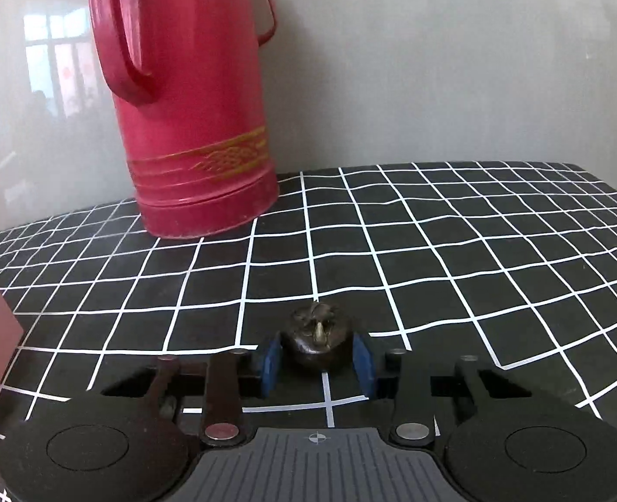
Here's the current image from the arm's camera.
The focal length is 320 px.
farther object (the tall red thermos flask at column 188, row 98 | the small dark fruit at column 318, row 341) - the tall red thermos flask
